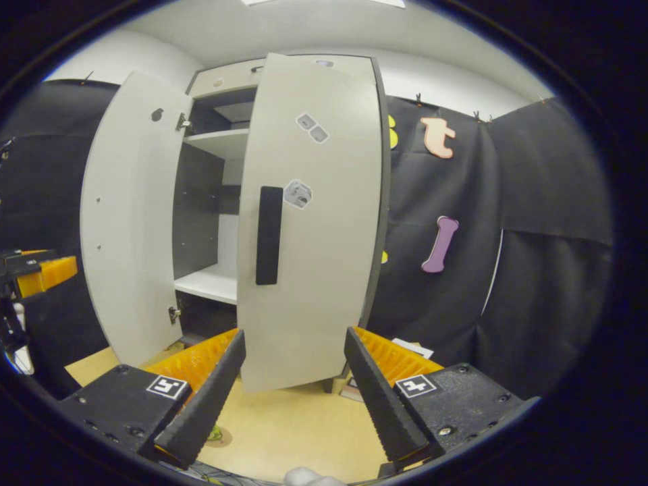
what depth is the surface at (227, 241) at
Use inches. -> The depth is 27.5 in.
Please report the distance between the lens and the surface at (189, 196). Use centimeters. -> Depth: 49.5 cm.
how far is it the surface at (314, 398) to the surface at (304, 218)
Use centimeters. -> ~63.3 cm
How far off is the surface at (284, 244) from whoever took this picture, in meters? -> It's 0.330 m away.
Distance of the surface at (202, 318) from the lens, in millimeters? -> 633 mm or so.
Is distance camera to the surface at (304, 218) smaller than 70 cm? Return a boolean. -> true
